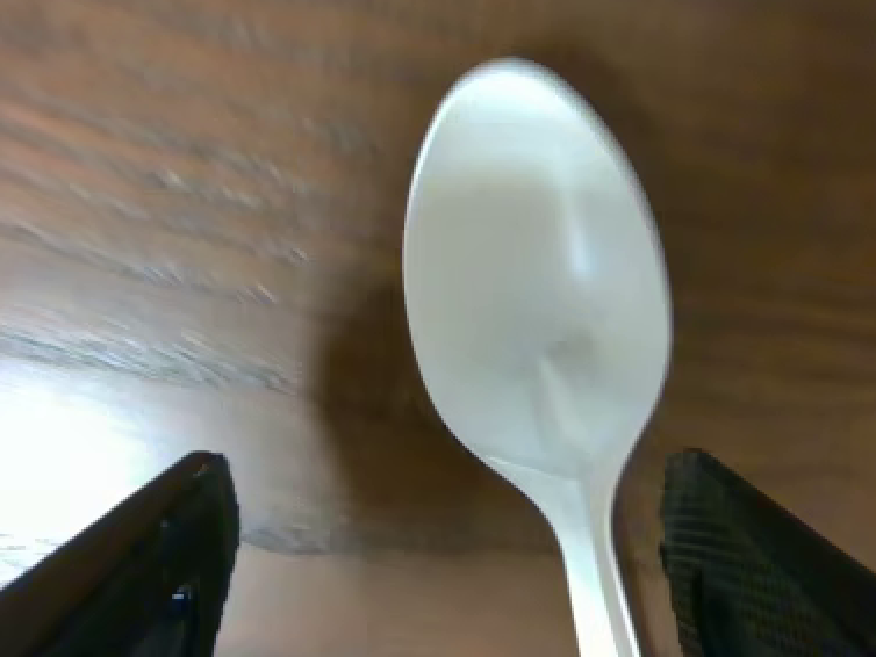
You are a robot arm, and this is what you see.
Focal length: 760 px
### Distance the end effector must still advance to come level with the spoon at (537, 277)? Roughly is fine. Spell it out.
three centimetres

### Is the spoon at (537, 277) leftwards compared to the claw?
no

### Would the jaws have to travel up or down in the wrist-cam image to be aimed directly at the spoon at (537, 277)?
up

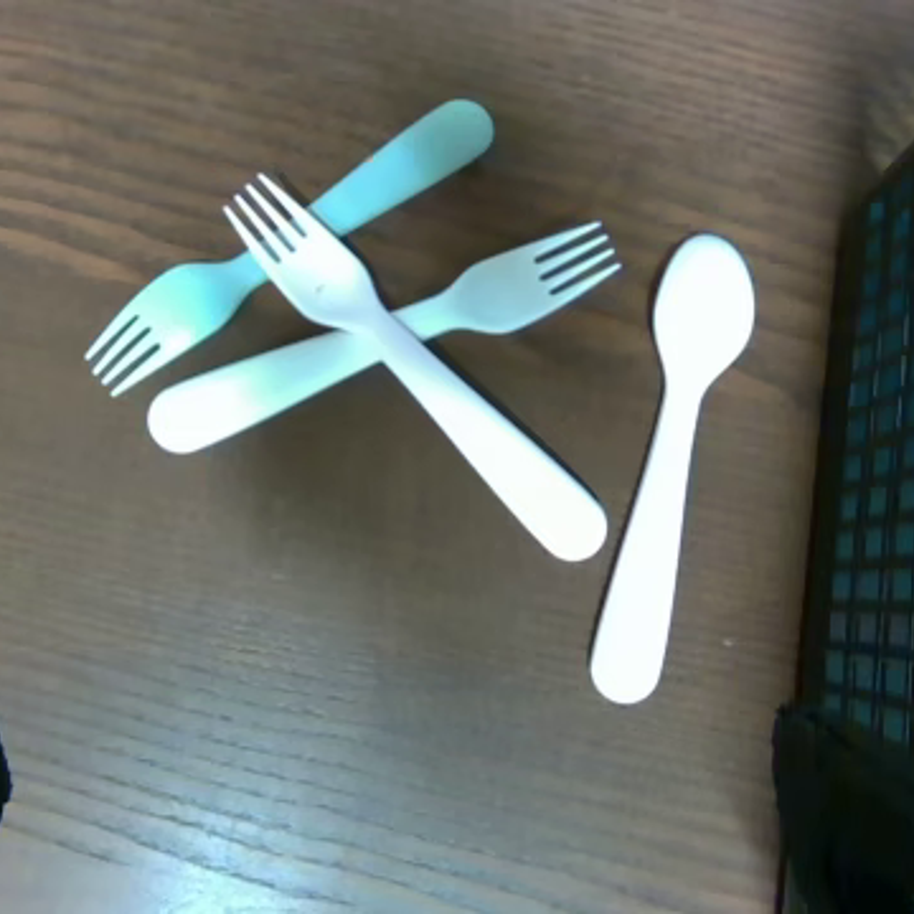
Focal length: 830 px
### Distance the end effector must still advance to come level with the spoon at (709, 295)? Roughly is fine. Spell it out.
twenty-one centimetres

### Is the spoon at (709, 295) leftwards compared to the claw?
no

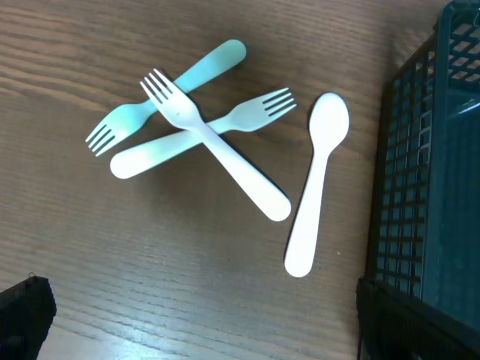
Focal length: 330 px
### Distance the end effector must still advance to come level with the spoon at (329, 118)? Roughly is fine. Spell it out.
twenty centimetres

### Is the spoon at (329, 118) leftwards compared to the claw?
no

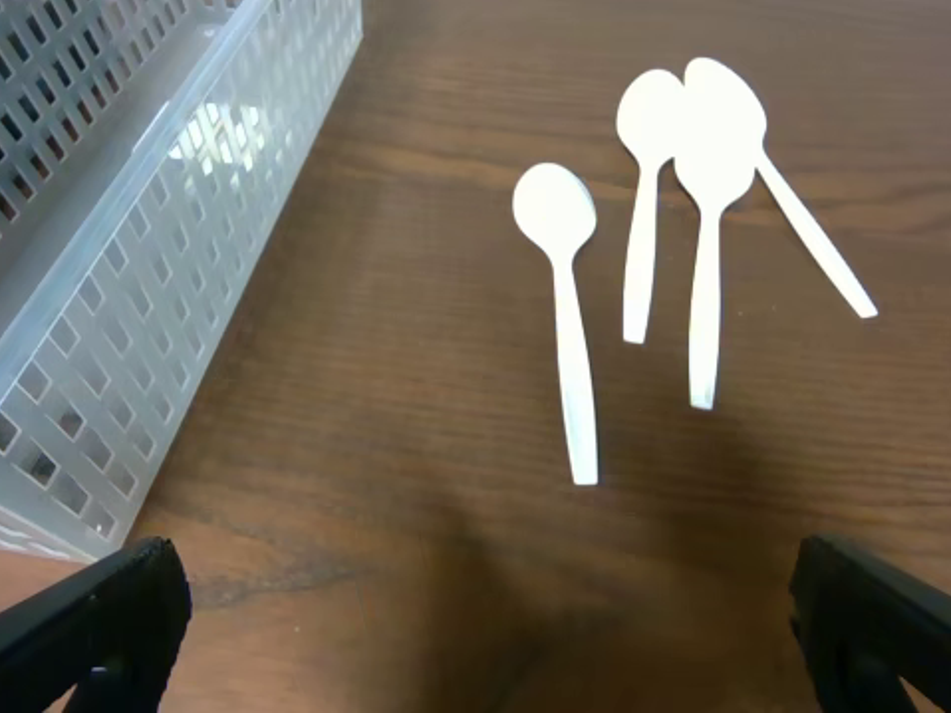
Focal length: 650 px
### Distance the end effector must still advance to come level with the spoon at (554, 213)? Roughly is fine. Spell it out.
twenty-two centimetres

### Is the spoon at (554, 213) leftwards compared to the claw?
no

